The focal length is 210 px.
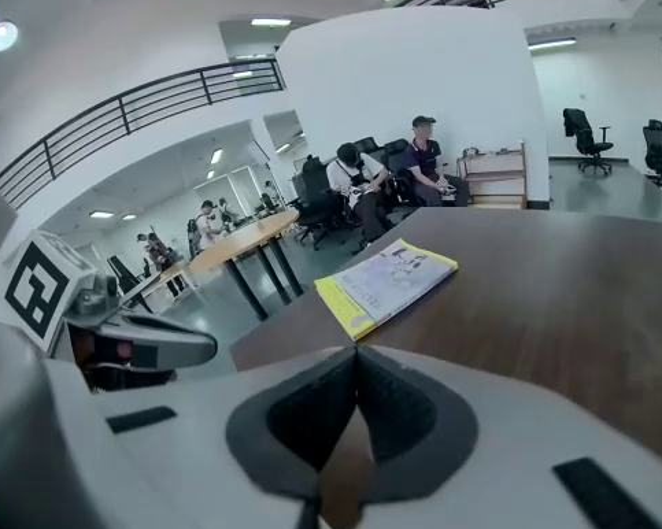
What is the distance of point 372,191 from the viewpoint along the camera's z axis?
1.797 metres

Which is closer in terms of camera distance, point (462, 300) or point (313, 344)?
point (462, 300)

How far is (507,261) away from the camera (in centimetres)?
33.5

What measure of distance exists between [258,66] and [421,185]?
4.327 meters

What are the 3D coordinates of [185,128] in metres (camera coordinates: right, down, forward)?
(-2.612, -2.299, 2.862)

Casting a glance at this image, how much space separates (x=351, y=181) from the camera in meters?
1.964

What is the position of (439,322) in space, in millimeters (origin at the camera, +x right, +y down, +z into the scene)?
(172, 97, 303)

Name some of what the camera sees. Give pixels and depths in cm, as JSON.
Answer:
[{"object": "book", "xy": [385, 284], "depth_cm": 42.3}]

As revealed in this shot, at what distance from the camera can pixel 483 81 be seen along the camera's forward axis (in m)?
1.302

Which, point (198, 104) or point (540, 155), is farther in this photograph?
point (198, 104)

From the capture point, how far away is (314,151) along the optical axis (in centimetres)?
389.2

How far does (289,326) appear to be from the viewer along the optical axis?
0.447 meters

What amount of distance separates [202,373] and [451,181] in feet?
9.532

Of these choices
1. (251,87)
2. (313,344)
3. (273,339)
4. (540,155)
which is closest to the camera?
(313,344)

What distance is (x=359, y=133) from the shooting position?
287.7cm

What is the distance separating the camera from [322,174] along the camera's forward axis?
2.772 metres

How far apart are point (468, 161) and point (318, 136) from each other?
2803 mm

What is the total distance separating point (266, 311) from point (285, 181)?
8.715 ft
